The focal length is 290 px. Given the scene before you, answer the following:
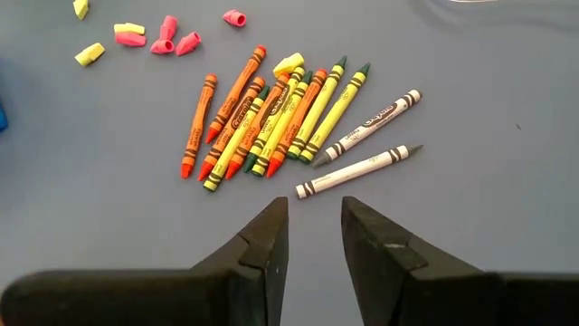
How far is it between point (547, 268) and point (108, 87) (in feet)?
1.138

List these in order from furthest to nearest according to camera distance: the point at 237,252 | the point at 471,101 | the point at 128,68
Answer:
the point at 128,68, the point at 471,101, the point at 237,252

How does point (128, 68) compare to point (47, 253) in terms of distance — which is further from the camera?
point (128, 68)

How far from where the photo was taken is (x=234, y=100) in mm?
228

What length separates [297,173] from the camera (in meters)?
0.206

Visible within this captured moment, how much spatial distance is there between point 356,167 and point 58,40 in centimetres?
32.5

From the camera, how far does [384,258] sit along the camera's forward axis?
0.068m

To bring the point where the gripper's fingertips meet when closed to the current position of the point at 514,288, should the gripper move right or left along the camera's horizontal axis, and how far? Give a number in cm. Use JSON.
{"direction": "right", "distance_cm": 1.6}

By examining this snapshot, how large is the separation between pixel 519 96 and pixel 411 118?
73 millimetres

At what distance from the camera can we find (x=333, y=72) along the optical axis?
0.730ft

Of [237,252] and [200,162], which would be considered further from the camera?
[200,162]

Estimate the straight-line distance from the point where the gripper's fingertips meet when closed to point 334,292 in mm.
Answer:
91

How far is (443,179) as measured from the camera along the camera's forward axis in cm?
18.8

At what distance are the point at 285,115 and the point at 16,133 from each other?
0.248 m

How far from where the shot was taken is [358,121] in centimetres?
21.2

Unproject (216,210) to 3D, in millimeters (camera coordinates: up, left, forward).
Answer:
(-34, 51, 207)

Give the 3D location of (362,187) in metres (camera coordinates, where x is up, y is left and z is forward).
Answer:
(-0.017, -0.048, 0.195)

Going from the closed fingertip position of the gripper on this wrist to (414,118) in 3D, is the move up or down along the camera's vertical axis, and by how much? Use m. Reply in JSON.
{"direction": "up", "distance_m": 0.049}

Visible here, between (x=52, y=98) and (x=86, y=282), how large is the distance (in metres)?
0.315

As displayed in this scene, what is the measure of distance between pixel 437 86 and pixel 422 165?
0.062 meters

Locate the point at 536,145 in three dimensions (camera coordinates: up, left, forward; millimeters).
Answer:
(10, -157, 186)

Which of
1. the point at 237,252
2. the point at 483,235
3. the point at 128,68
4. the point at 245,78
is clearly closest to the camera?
the point at 237,252

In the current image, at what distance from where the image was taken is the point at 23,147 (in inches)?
10.11

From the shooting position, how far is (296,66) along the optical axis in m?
0.230

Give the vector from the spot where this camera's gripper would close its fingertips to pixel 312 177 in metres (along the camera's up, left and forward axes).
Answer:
(0.007, -0.005, 0.094)

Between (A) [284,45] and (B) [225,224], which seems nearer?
(B) [225,224]

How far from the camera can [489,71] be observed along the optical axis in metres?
0.209
